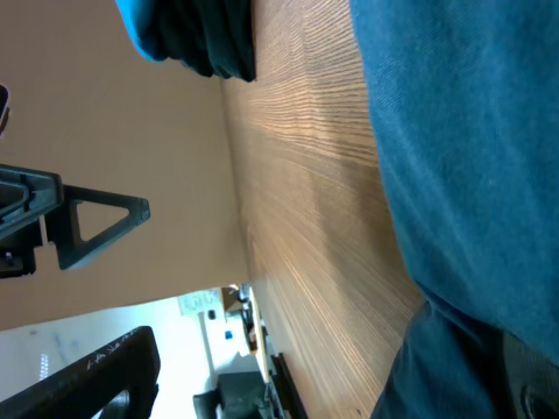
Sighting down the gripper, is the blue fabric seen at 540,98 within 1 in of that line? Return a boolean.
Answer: False
